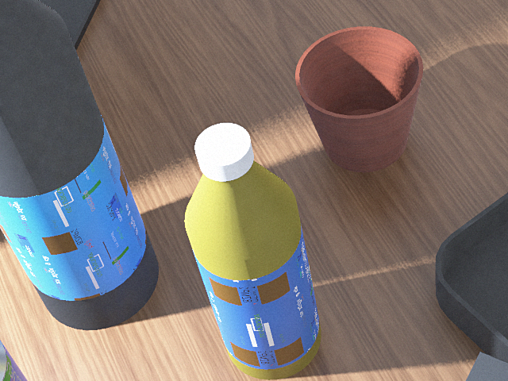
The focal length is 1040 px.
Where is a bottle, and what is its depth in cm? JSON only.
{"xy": [252, 257], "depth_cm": 58.2}
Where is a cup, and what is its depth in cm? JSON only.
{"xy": [361, 87], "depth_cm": 81.0}
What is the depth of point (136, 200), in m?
0.806
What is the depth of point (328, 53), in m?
0.783
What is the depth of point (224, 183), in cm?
56.1
